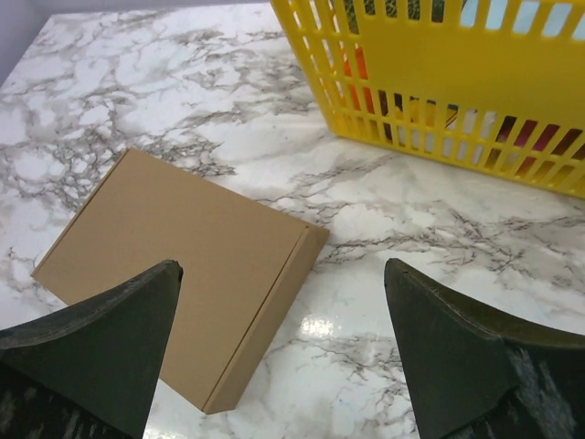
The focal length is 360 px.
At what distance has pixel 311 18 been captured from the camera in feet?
0.92

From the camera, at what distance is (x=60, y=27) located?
0.71m

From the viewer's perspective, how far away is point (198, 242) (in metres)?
0.35

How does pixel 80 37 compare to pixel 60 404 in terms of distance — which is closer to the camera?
pixel 60 404

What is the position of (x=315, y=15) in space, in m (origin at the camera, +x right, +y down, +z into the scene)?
(0.017, -0.166, 0.286)

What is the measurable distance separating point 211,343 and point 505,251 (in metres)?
0.29

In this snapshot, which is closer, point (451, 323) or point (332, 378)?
point (451, 323)

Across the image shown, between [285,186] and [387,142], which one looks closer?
[387,142]

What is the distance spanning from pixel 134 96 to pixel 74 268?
31.6 cm

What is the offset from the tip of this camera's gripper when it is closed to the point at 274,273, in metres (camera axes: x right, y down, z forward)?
(-0.012, 0.028, 0.175)

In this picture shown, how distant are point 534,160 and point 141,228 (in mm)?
391

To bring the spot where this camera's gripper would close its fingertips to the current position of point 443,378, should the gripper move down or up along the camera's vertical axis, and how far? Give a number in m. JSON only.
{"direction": "down", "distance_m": 0.021}

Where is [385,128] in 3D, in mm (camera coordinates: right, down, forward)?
(95, -98, 378)

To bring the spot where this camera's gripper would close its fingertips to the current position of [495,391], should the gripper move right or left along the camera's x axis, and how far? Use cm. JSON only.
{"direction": "right", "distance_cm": 4.4}

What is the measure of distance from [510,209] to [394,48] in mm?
207

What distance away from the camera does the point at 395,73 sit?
293 millimetres

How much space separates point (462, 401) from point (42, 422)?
0.292 ft

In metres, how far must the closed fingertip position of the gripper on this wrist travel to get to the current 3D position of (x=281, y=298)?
0.20

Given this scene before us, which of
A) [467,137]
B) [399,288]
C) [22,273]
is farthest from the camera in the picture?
[22,273]

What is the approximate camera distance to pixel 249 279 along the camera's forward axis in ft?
1.07

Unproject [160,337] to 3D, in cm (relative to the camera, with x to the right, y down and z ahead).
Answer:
(-4.8, 4.2, 12.7)

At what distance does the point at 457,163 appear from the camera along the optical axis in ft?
1.24

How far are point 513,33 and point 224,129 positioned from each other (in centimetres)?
36.3

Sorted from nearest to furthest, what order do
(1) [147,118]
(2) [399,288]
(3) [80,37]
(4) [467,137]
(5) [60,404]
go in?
(5) [60,404]
(2) [399,288]
(4) [467,137]
(1) [147,118]
(3) [80,37]

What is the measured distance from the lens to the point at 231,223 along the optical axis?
355 mm

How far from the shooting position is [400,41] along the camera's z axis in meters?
0.26

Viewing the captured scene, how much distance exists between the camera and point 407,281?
0.393ft
